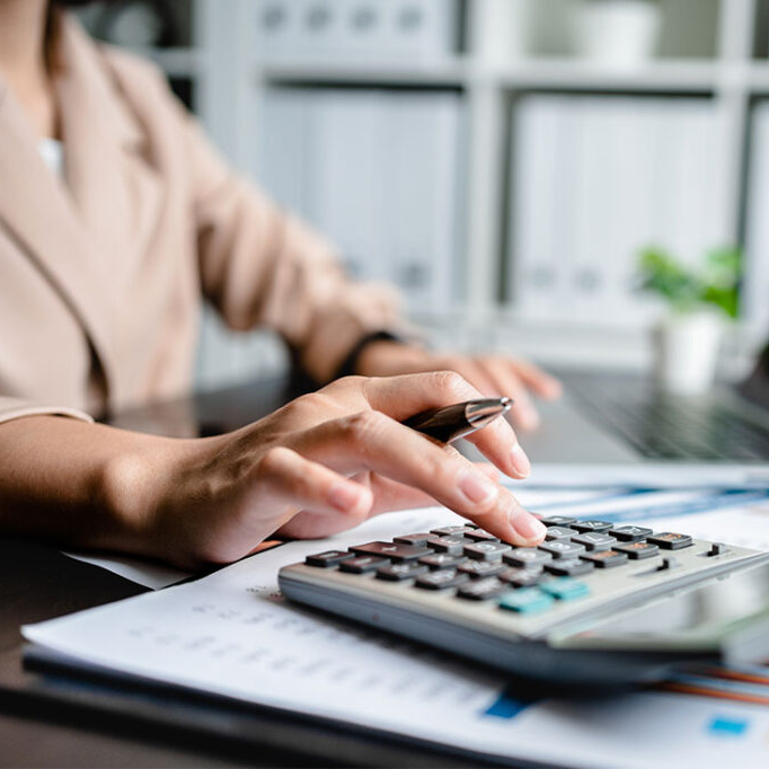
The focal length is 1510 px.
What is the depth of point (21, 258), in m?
0.824
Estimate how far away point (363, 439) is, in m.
0.554
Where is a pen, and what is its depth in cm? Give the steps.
Location: (458, 418)
Edges: (407, 426), (513, 404)
Size in the image = √((513 − 407)² + (426 − 404)²) = 108 px
True size ≈ 4.1 cm
Distance from the camera = focal length × true size / size in the image = 1510 × 4.1 / 108 = 57.3 cm
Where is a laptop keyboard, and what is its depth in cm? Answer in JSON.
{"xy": [683, 426], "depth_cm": 86.7}
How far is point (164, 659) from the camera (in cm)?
50.9
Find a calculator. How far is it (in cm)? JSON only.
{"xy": [598, 594], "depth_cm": 52.5}
